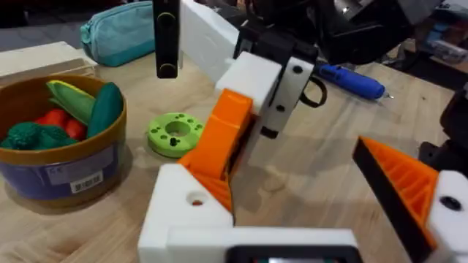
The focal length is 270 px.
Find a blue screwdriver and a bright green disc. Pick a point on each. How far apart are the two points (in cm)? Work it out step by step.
Blue screwdriver: pixel (351, 79), depth ≈ 63.4 cm
Bright green disc: pixel (174, 133), depth ≈ 42.1 cm
Difference in the image plane ≈ 39.7 cm
Depth difference = 63.4 − 42.1 = 21.3 cm
Total distance = √(difference in the image plane² + depth difference²) = √(39.7² + 21.3²) = 45.1 cm
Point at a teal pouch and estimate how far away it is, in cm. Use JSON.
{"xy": [120, 33], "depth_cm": 54.6}
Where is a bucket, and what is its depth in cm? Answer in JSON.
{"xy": [66, 175], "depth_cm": 25.3}
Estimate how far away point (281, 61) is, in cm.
19.8
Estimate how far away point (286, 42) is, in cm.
20.1
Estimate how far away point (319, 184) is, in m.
0.390
